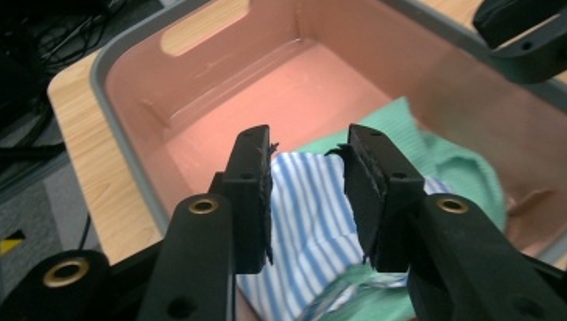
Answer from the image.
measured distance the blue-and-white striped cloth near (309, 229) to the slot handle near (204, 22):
18 centimeters.
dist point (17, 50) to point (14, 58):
19 centimeters.
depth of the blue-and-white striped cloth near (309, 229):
20 centimeters.
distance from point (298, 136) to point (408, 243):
20 centimeters.
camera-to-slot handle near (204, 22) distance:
27 centimeters.
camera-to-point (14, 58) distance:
122 centimeters.
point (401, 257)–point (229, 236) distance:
4 centimeters.
